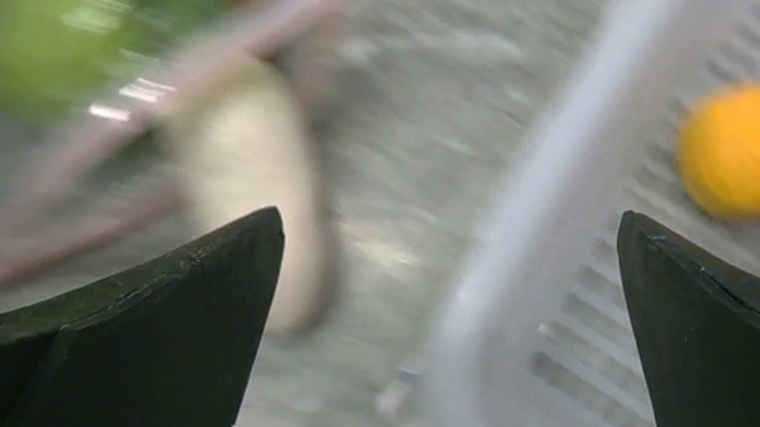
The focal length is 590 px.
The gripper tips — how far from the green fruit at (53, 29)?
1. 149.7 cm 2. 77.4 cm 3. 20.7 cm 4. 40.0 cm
3.

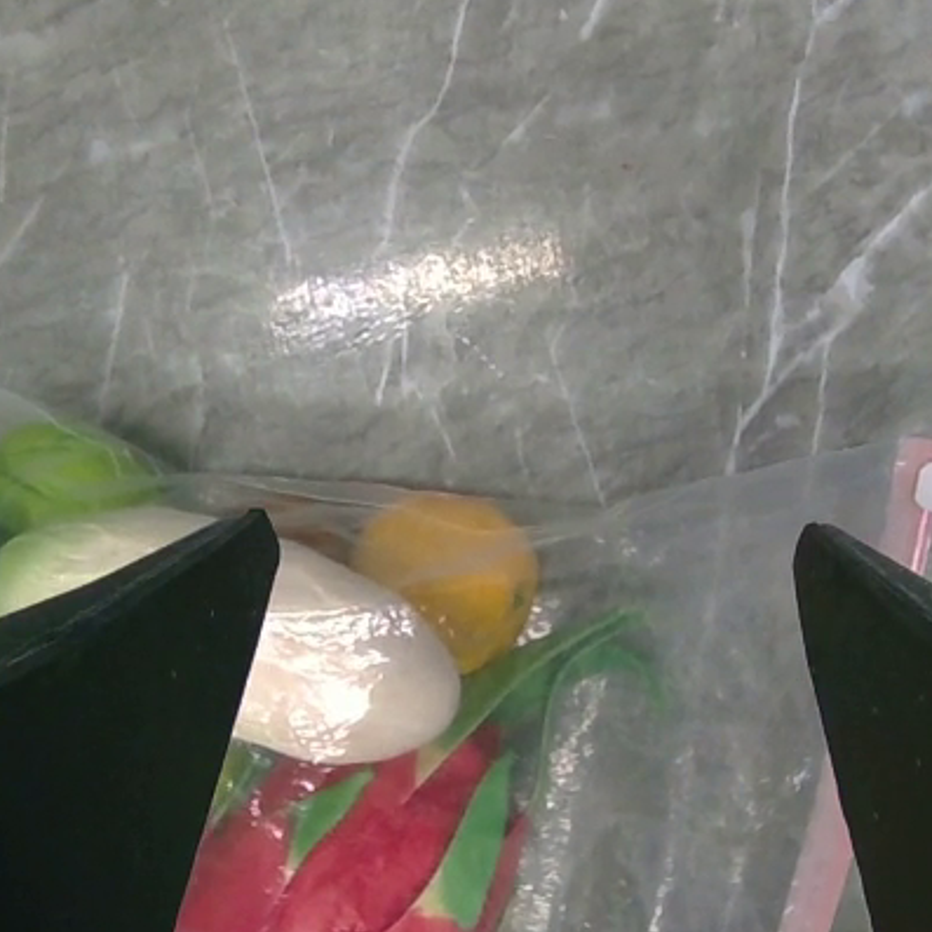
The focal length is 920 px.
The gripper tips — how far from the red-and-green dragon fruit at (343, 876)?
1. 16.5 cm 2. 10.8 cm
1.

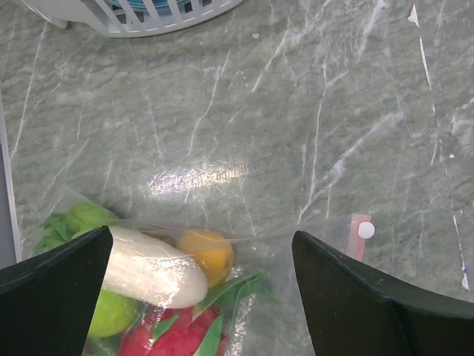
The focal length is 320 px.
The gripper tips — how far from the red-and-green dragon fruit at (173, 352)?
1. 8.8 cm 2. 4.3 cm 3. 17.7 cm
3.

